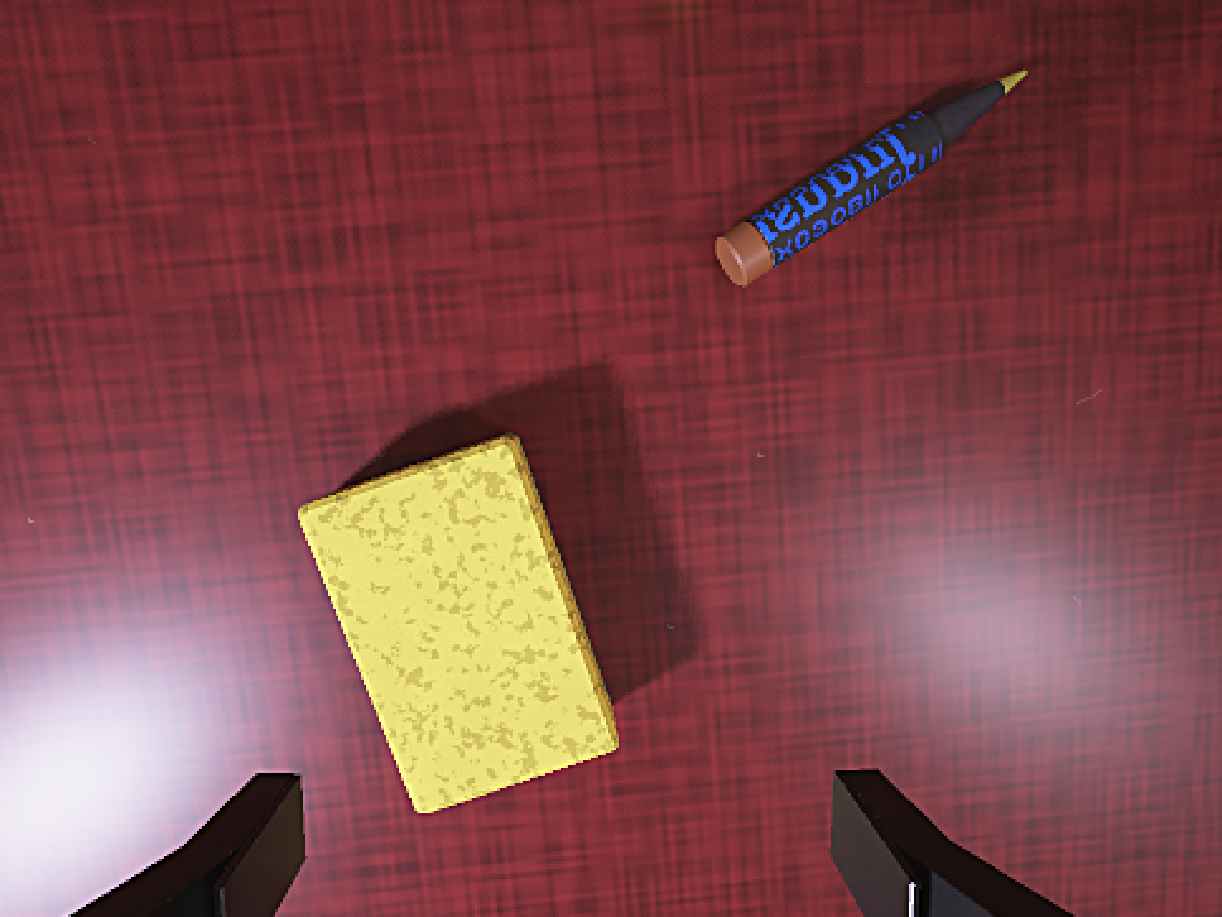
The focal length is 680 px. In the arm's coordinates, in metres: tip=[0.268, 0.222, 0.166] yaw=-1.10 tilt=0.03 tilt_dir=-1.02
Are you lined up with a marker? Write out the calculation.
Marker: at (852, 183)
Going straight down, the gripper lands at: (559, 608)
Offset right in the image ≈ 0.090 m
Offset up in the image ≈ 0.131 m
Image right, in the arm's axes = (cos(yaw), sin(yaw)) = (cos(-1.10), sin(-1.10)) = (0.454, -0.891)
Image up, in the arm's axes = (-sin(yaw), cos(yaw)) = (0.891, 0.454)
Move = offset right × image right + offset up × image up = 0.090 × (0.454, -0.891) + 0.131 × (0.891, 0.454) = (0.158, -0.021) m
Target = tip + move = (0.268, 0.222) + (0.158, -0.021) = (0.426, 0.201) m
Distance to move = √(0.158² + (-0.021)²) = 0.159 m
Lined up (within 0.02 m)? 0.159 ≥ 0.02, so no
